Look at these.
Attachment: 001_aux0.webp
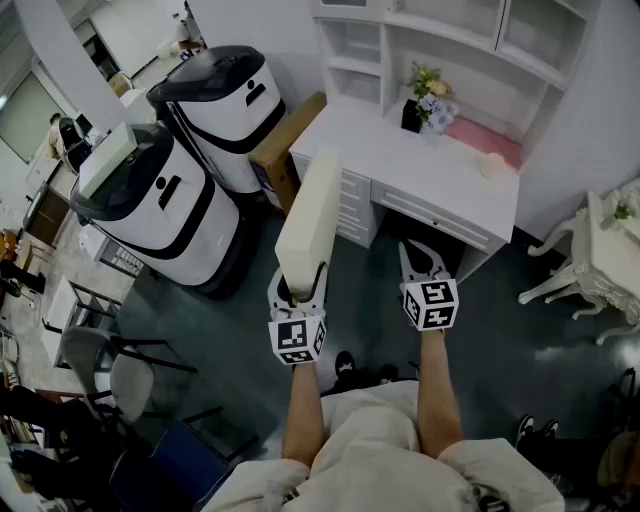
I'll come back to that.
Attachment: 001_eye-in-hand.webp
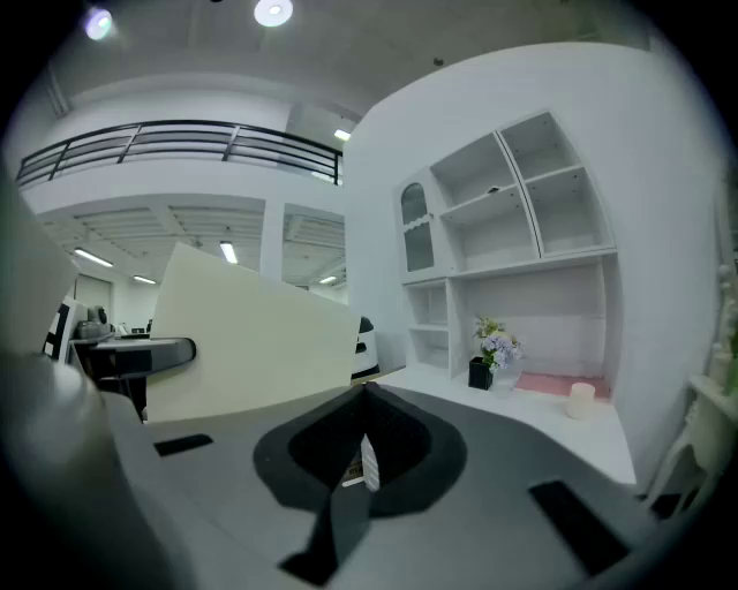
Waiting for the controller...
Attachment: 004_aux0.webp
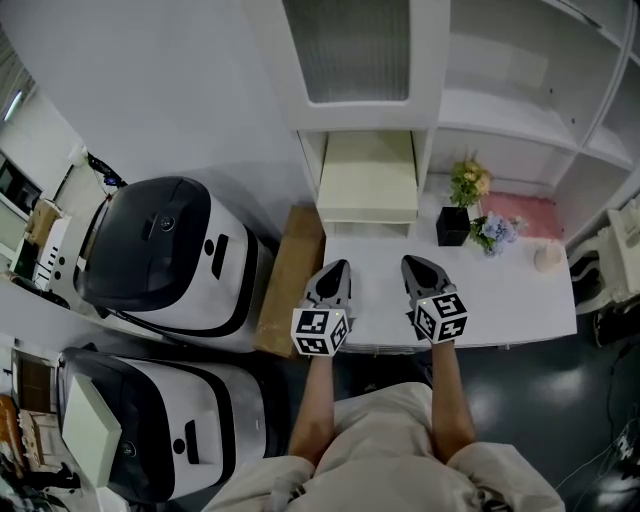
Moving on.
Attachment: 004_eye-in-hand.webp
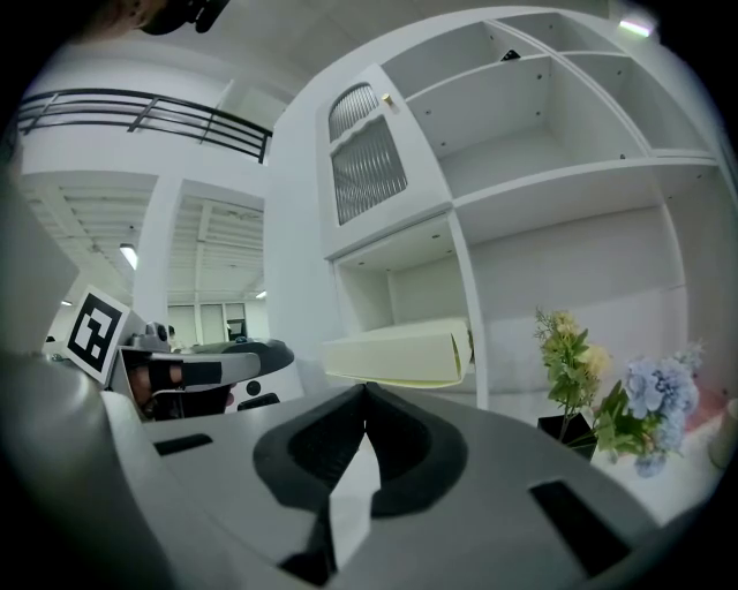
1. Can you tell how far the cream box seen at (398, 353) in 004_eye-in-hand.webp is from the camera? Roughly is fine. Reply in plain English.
The z-distance from the camera to the cream box seen at (398, 353) in 004_eye-in-hand.webp is 0.2m.
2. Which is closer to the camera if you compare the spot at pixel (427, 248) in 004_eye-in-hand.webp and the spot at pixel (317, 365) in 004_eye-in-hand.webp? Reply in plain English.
Of the spot at pixel (427, 248) in 004_eye-in-hand.webp and the spot at pixel (317, 365) in 004_eye-in-hand.webp, nearest the camera position is the spot at pixel (427, 248) in 004_eye-in-hand.webp.
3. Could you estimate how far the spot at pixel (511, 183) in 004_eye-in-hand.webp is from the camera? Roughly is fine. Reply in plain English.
The depth of the spot at pixel (511, 183) in 004_eye-in-hand.webp is 0.2m.
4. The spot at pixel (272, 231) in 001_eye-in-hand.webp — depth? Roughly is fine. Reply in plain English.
The range from the camera to the spot at pixel (272, 231) in 001_eye-in-hand.webp is 1.6m.
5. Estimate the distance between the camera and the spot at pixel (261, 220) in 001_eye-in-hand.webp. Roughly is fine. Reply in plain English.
The image puts the spot at pixel (261, 220) in 001_eye-in-hand.webp at a depth of 2.3m.
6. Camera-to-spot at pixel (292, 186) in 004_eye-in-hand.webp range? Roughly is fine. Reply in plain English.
The z-distance from the camera to the spot at pixel (292, 186) in 004_eye-in-hand.webp is 1.0m.
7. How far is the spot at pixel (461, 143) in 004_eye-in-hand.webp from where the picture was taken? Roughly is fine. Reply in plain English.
The camera's distance to the spot at pixel (461, 143) in 004_eye-in-hand.webp comes out to 0.4m.
